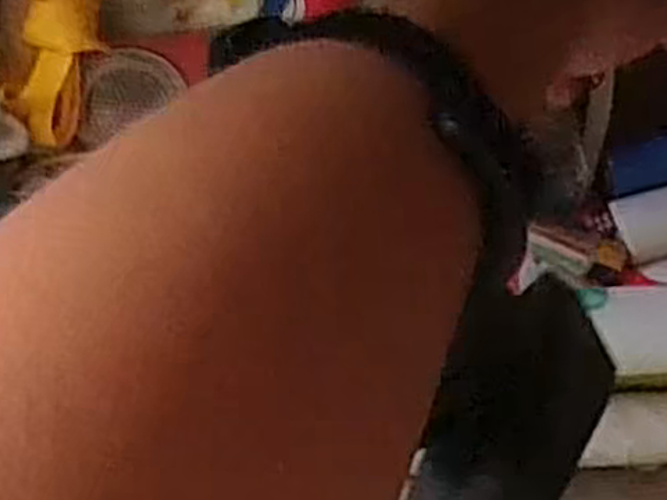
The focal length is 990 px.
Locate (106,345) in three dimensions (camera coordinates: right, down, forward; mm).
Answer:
(-25, 10, 107)

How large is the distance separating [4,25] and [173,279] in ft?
1.138

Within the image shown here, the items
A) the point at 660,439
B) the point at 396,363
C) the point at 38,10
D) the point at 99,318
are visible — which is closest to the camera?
the point at 99,318

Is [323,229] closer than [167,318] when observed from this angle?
No

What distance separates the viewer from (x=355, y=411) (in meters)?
0.158

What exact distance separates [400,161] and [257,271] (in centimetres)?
4.4

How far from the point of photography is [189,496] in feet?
0.384

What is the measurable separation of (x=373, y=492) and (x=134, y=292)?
0.065 metres

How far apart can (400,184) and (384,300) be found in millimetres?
21

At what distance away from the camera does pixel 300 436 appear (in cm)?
14.5

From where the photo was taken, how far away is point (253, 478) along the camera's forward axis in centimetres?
13.2

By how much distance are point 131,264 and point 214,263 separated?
0.016 metres

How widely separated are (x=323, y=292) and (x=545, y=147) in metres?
0.326

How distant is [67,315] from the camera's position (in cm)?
10.7

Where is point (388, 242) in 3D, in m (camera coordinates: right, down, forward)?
(0.009, -0.001, 0.167)

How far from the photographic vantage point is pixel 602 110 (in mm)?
467

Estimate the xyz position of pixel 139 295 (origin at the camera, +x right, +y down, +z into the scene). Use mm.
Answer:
(-22, 5, 114)

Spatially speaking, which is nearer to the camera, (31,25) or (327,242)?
(327,242)

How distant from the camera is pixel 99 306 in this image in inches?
4.33

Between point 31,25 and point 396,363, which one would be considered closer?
point 396,363

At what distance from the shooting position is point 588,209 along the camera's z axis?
0.466 metres

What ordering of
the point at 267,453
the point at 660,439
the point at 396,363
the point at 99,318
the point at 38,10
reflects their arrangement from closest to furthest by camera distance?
the point at 99,318, the point at 267,453, the point at 396,363, the point at 38,10, the point at 660,439

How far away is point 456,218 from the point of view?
18.4 centimetres
